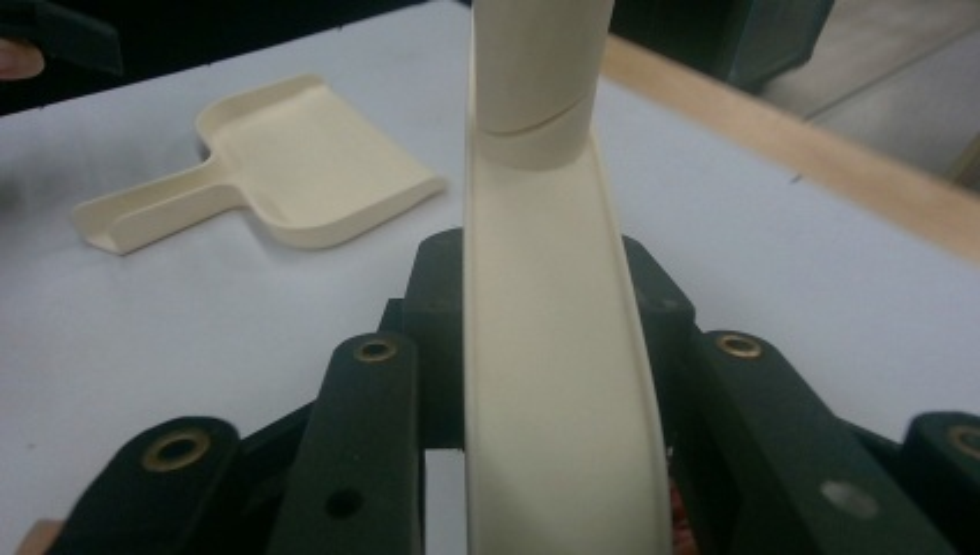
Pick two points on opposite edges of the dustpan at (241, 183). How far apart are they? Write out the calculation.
Real size ~ 18.7 cm
Edges: (81, 234), (389, 138)
Size in the image = sqrt((389 - 81)**2 + (234 - 138)**2) = 323 px
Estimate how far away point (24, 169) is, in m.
0.332
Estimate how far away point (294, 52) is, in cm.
44.5
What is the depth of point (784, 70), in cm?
164.0
